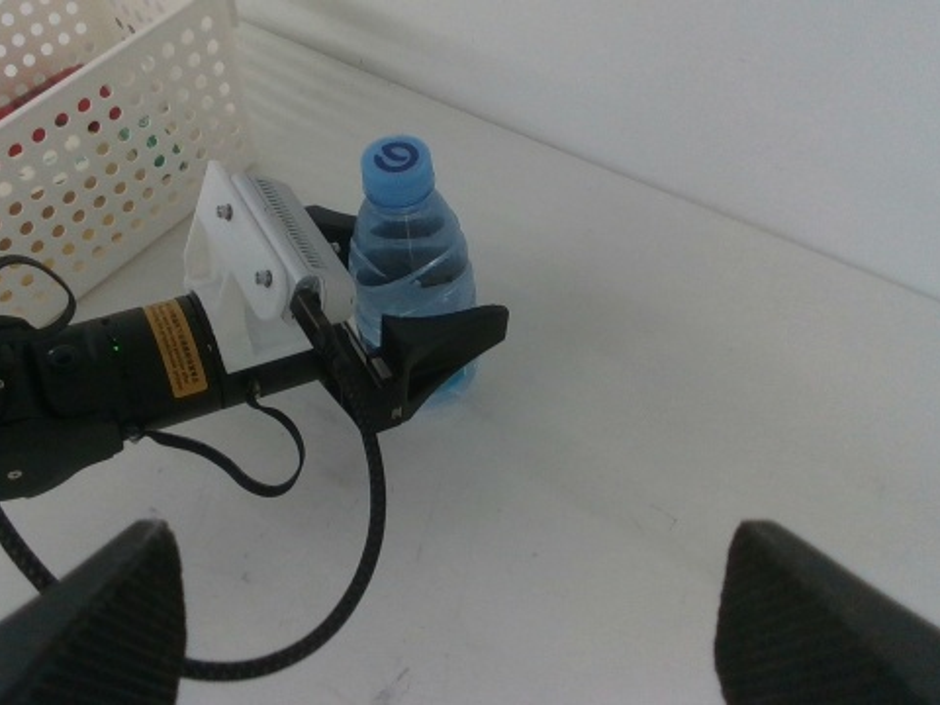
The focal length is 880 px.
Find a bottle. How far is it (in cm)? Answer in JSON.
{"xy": [408, 247], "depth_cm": 40.2}
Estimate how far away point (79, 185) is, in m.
0.52
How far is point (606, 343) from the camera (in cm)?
52.5
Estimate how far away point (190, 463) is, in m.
0.49
